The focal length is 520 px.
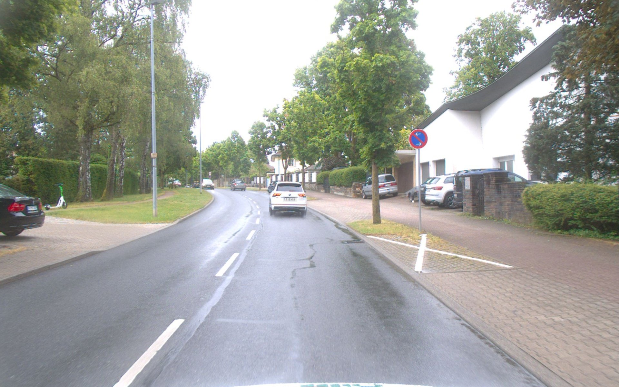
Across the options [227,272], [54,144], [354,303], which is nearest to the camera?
[354,303]

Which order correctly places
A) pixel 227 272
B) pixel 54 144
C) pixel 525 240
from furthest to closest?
1. pixel 54 144
2. pixel 525 240
3. pixel 227 272

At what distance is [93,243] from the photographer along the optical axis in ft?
42.4

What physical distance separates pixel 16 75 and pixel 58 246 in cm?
367

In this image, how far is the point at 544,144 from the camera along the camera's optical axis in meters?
17.2

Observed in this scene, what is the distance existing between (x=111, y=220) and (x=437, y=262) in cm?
1390

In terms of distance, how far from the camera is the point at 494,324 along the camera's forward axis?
18.7 feet

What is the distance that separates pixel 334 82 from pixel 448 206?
1033cm

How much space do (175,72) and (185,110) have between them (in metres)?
4.66

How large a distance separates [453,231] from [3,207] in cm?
1200

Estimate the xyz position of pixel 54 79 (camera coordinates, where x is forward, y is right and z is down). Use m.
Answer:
(26.77, -13.41, -5.45)

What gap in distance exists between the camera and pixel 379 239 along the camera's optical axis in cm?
1443

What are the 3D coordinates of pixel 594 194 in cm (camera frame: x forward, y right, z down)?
(1390, 748, 10)

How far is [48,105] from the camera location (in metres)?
25.5

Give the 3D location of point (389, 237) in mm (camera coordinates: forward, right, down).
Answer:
(14631, 2111, 1269)

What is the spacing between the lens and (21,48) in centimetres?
1108

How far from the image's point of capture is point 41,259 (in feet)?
32.5

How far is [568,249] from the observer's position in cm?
1117

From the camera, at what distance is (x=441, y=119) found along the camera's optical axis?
32862mm

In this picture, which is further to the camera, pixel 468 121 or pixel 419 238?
pixel 468 121

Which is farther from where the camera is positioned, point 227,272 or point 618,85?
point 618,85

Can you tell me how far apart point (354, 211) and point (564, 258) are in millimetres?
16463

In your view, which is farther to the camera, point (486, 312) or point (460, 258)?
point (460, 258)
